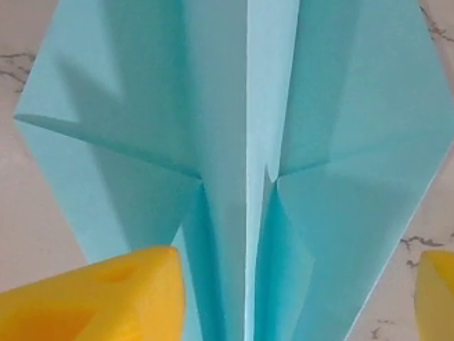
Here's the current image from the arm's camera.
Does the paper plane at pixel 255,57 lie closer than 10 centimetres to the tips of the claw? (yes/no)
yes

